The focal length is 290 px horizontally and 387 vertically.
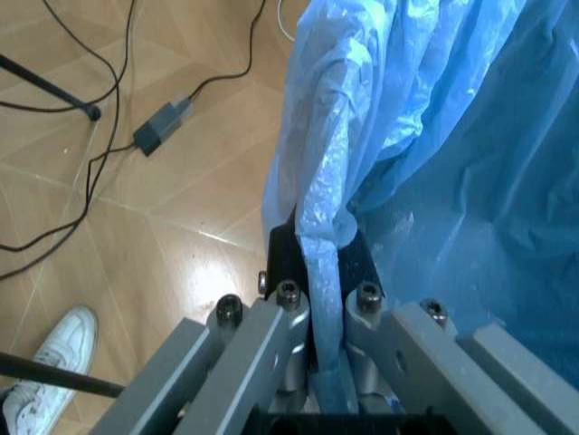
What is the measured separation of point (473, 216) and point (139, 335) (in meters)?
0.739

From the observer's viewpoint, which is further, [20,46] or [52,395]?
[20,46]

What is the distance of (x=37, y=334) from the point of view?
681 mm

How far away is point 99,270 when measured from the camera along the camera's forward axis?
730mm

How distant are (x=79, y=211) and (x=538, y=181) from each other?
901 mm

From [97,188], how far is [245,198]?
391 mm

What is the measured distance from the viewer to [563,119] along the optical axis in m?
0.184

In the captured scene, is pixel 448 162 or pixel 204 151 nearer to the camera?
pixel 448 162

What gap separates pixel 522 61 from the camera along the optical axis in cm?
18.6

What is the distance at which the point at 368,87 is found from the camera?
110mm

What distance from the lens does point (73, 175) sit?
76.7 centimetres

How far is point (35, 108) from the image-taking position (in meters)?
0.789

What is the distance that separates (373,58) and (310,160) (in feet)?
0.126

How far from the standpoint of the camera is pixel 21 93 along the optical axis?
0.791 meters

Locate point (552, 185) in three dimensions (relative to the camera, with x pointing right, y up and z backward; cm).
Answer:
(17.4, 1.6, -19.4)

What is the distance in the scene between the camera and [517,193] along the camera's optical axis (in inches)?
8.16

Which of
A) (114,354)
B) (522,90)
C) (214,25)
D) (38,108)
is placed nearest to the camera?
(522,90)

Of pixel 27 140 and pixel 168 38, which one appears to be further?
pixel 168 38

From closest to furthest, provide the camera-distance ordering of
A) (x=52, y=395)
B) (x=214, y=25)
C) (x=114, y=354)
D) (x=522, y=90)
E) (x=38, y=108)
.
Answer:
(x=522, y=90)
(x=52, y=395)
(x=114, y=354)
(x=38, y=108)
(x=214, y=25)

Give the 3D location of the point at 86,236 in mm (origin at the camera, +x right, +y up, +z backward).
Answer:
(-518, -36, -742)

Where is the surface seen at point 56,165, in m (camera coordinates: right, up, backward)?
(-0.614, 0.102, -0.766)

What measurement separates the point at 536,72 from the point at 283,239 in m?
0.184

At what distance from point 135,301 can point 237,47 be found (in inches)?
25.10
